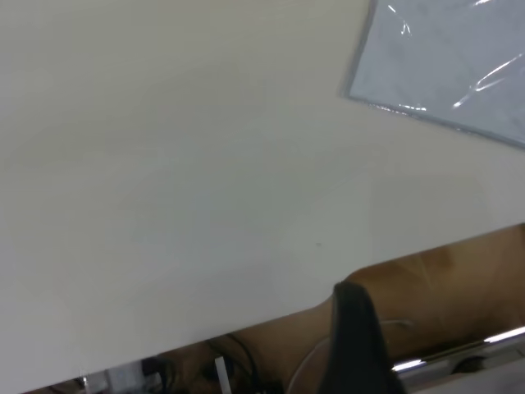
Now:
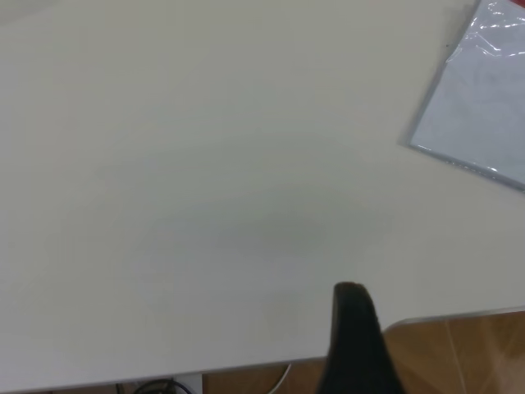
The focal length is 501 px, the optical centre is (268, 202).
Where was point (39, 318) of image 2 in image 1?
[30, 322]
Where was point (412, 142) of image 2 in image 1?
[351, 92]
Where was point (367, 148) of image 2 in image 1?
[308, 105]
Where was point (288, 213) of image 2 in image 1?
[242, 184]
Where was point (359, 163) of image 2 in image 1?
[303, 122]
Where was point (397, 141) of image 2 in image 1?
[336, 93]
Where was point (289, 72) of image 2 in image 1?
[219, 29]
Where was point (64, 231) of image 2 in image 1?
[30, 237]
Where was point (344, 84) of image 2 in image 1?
[278, 36]
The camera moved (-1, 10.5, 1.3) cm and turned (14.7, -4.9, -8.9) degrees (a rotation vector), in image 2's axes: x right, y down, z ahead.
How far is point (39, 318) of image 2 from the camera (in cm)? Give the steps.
Same point in image 1: (30, 322)
Lens distortion: small
With the camera's turn undone = (30, 322) rotated by (-14.7, 4.9, 8.9) degrees = (36, 423)
Parallax in y = 423 - 318 = 105 px
Pixels from centre = 423 - 202 = 221 px
Depth = (focal length * move down - pixels from centre * move ahead) / parallax = (501 * 10.5 - 221 * 1.3) / 105 = (5260.5 - 287.3) / 105 = 4973.2 / 105 = 47.4 cm
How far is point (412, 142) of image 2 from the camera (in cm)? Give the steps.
Same point in image 1: (351, 92)
Lens distortion: small
With the camera's turn undone = (351, 92) rotated by (-14.7, 4.9, 8.9) degrees = (400, 238)
Parallax in y = 238 - 142 = 96 px
Pixels from centre = 238 - 202 = 36 px
Depth = (focal length * move down - pixels from centre * move ahead) / parallax = (501 * 10.5 - 36 * 1.3) / 96 = (5260.5 - 46.8) / 96 = 5213.7 / 96 = 54.3 cm
